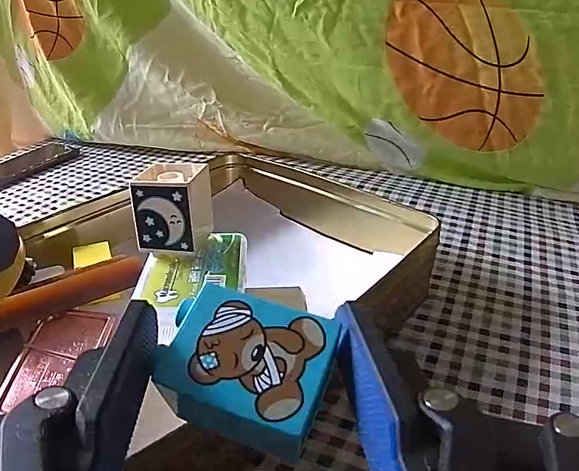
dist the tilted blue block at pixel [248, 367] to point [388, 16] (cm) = 36.2
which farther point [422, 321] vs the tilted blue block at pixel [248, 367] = point [422, 321]
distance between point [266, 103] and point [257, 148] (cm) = 5.9
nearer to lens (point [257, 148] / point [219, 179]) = point [219, 179]
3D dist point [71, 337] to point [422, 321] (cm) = 19.8
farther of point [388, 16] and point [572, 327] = point [388, 16]
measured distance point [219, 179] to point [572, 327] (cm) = 29.6
